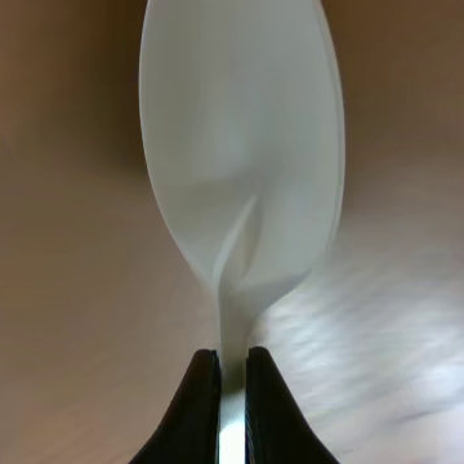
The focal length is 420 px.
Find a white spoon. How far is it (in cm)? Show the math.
Pixel: (242, 108)
Opposite edges: (172, 232), (336, 226)
Span in the image = √((336 - 172)² + (232 - 226)²) = 164 px
Physical span ≈ 5.3 cm
Depth = focal length × physical span / span in the image = 420 × 5.3 / 164 = 13.6 cm
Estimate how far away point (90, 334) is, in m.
0.159
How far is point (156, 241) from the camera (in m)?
0.142
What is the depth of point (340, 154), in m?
0.123
